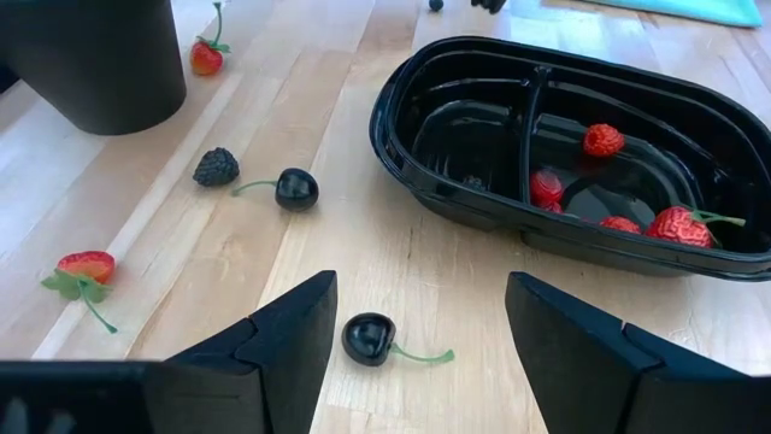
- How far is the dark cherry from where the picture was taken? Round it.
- Roughly 18cm.
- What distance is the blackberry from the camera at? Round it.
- Depth: 24cm.
